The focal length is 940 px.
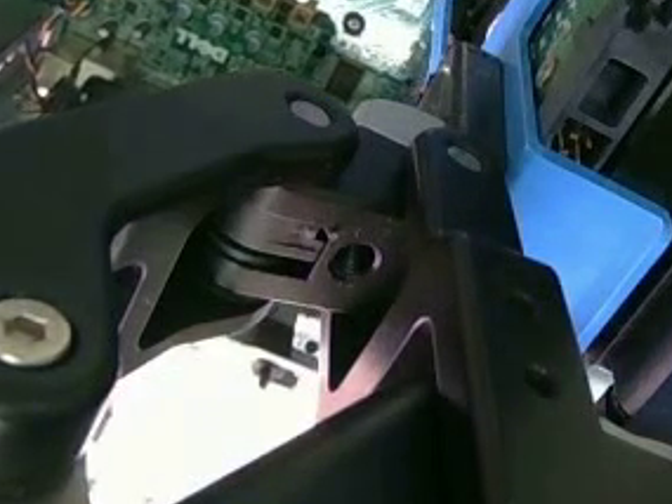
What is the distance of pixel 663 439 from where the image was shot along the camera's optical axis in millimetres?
111

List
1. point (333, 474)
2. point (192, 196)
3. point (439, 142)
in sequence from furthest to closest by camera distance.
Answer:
point (439, 142), point (192, 196), point (333, 474)

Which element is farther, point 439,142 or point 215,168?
point 439,142

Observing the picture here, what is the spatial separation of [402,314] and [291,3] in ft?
1.221

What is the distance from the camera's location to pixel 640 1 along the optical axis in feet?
0.389

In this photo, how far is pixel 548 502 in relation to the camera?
0.069 m

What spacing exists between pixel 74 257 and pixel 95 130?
0.019 metres

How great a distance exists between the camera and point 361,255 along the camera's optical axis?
0.112 meters

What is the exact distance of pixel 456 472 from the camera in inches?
2.90

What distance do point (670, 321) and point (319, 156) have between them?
0.177 feet

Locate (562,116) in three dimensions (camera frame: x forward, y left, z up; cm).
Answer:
(12.9, -3.2, 1.9)

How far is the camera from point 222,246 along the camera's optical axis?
0.349 ft

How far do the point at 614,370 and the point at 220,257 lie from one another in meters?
0.058

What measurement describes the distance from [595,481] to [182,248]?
0.174 ft

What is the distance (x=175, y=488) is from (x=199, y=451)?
4.3cm

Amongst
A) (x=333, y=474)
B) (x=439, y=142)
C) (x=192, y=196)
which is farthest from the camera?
(x=439, y=142)

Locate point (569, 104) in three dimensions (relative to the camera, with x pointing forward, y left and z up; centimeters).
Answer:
(12.8, -3.3, 2.1)

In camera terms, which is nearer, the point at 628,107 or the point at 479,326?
the point at 479,326

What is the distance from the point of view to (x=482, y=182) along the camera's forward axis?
0.367ft

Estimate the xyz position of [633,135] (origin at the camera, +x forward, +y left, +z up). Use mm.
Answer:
(125, -41, 16)

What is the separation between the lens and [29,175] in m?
0.085

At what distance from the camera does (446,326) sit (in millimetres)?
87

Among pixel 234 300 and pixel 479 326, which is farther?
pixel 234 300
